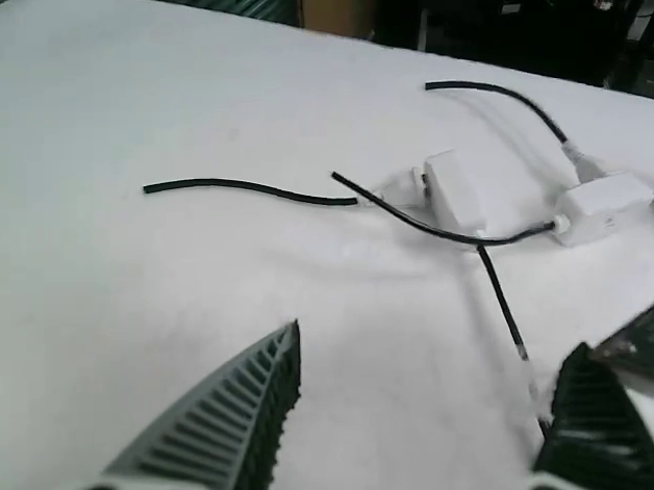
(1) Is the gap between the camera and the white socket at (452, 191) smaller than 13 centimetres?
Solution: No.
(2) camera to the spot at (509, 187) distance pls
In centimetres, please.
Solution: 25.9 centimetres.
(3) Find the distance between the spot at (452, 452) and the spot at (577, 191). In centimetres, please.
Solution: 13.7 centimetres.
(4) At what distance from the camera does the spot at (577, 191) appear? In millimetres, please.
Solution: 232 millimetres.
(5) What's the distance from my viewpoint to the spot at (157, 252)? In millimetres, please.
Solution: 227 millimetres.
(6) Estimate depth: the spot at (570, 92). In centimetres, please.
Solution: 30.6 centimetres.
